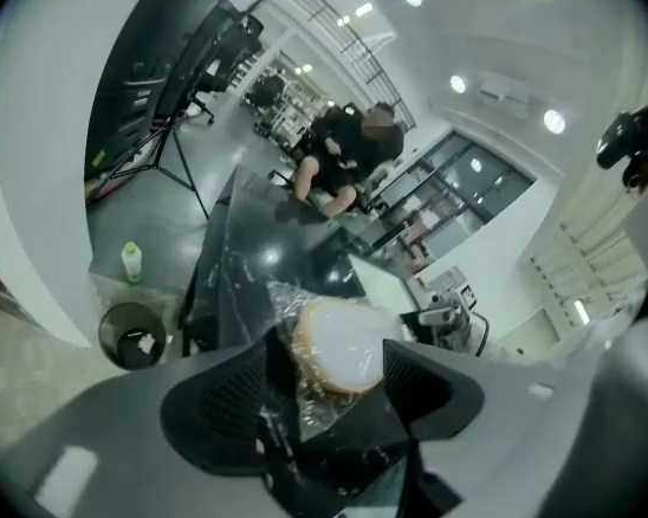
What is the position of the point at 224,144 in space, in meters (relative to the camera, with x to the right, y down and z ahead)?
(-1.072, -1.216, 1.566)

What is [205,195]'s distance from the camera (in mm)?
1035

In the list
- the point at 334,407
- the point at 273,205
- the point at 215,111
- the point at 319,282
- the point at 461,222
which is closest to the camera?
the point at 334,407

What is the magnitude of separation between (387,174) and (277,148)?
463.2cm

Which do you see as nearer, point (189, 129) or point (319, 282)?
point (319, 282)

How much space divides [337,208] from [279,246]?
1.17 metres

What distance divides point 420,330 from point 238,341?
15.01 inches

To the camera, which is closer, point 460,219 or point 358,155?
point 358,155

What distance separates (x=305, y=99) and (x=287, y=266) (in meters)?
6.23

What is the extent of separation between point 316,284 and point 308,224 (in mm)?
162

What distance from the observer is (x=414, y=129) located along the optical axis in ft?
18.02

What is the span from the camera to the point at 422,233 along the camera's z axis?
5.12m

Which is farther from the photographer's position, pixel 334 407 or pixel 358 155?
pixel 358 155

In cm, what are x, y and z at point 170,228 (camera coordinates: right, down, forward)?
(-75.4, -14.5, 71.7)

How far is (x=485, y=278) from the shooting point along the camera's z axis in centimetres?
308.9

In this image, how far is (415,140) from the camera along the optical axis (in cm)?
544.5

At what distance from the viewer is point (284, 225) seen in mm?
305

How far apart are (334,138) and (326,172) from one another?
11.04 inches

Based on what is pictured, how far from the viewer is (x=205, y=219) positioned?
909mm

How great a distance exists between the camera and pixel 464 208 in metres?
4.36

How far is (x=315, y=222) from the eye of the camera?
16.19 inches

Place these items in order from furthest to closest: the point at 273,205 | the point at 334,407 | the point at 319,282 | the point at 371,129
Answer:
the point at 371,129 > the point at 273,205 > the point at 319,282 > the point at 334,407

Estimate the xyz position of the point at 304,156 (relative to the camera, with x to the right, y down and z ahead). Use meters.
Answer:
(-0.159, -0.826, 1.315)
